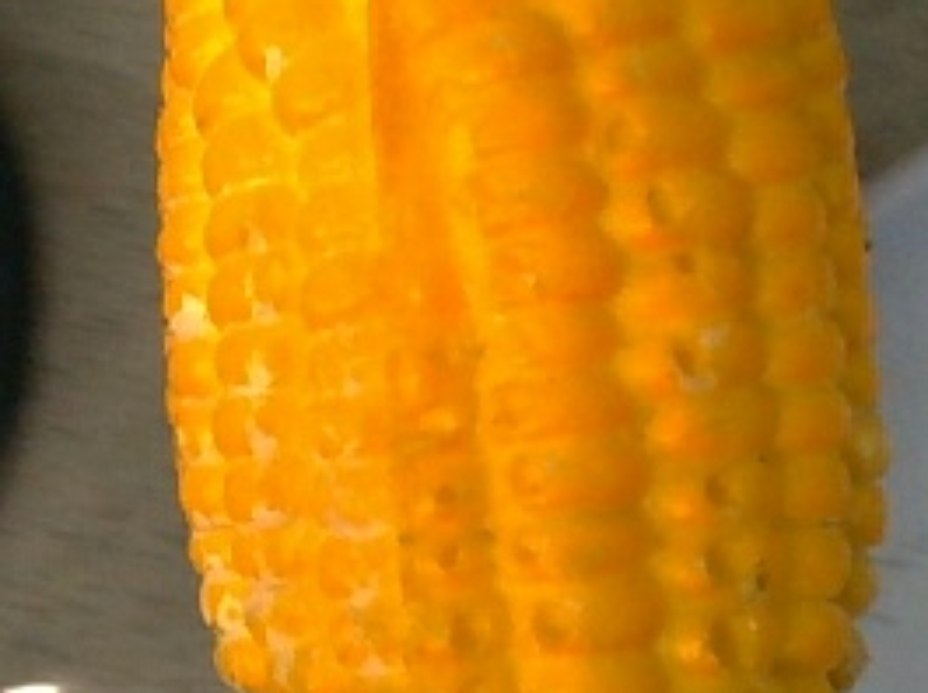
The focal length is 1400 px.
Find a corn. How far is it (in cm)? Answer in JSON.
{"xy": [513, 274], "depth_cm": 7.2}
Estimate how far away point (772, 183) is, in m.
0.076
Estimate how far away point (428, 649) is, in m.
0.072
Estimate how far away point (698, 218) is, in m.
0.074
